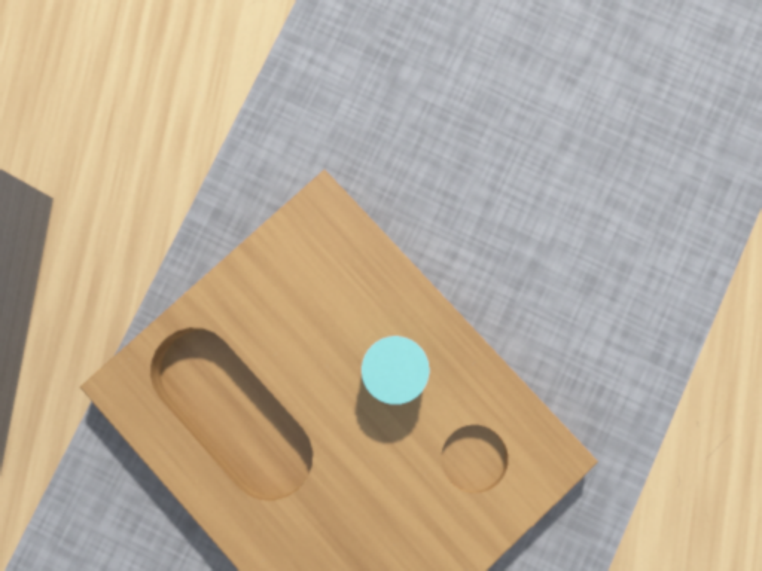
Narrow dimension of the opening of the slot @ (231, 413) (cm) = 3
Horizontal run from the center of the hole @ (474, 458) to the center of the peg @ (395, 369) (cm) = 4
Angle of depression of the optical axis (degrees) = 83
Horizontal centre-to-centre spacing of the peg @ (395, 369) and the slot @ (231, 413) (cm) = 6
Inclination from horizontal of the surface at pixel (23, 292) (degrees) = 90
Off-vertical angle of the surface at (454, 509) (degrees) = 90
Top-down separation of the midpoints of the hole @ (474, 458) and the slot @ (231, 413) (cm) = 9
